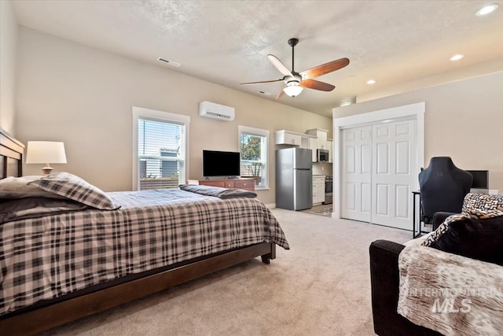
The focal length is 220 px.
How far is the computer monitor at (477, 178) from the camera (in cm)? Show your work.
Opposite edges: (466, 171), (488, 171)
True span ~ 30.0 cm
Apparent span = 488 - 466 = 22 px
Distance from the camera = focal length * true span / apparent span = 220 * 30.0 / 22 = 300.0 cm
